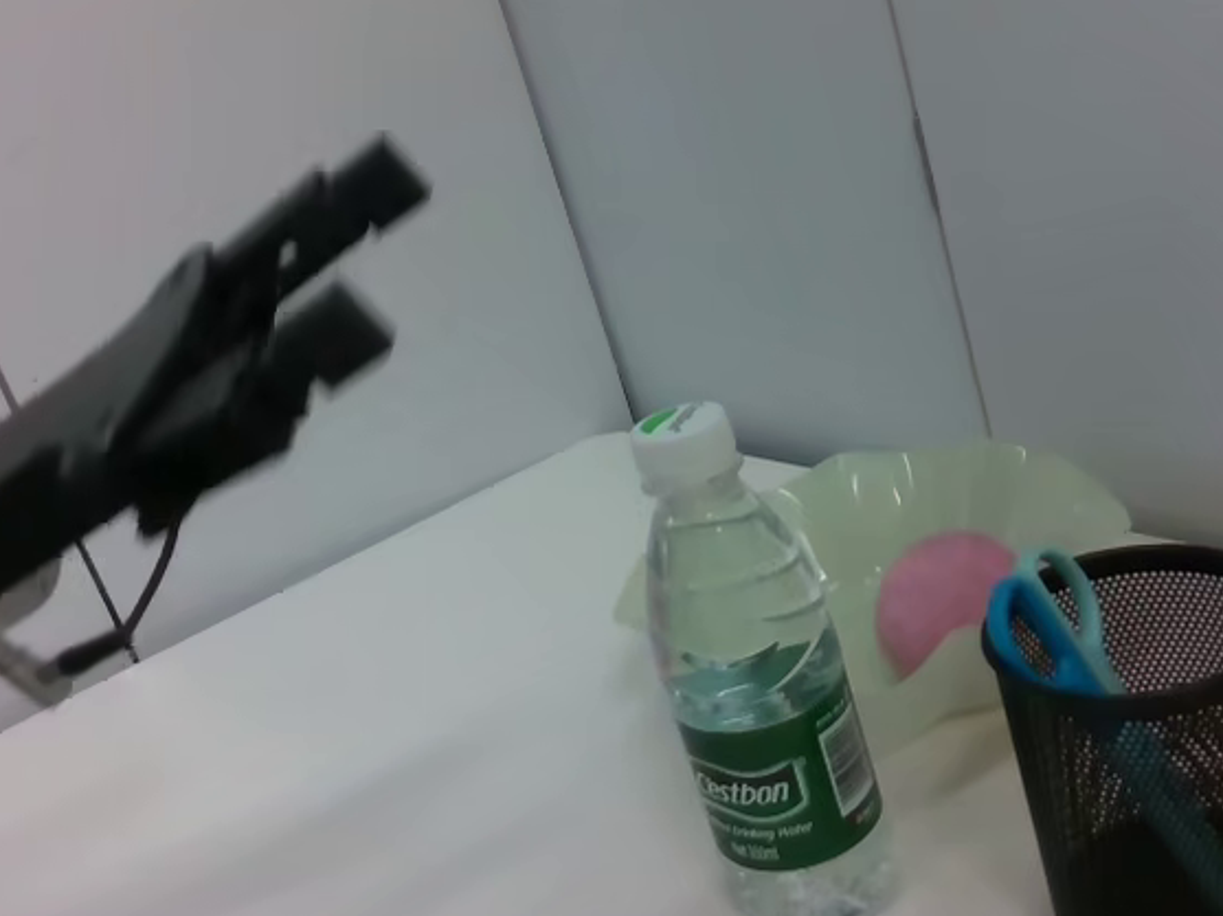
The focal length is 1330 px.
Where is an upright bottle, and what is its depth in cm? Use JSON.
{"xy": [758, 693], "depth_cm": 41.9}
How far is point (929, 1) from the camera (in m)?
0.61
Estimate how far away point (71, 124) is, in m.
0.82
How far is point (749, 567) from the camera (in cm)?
41.7
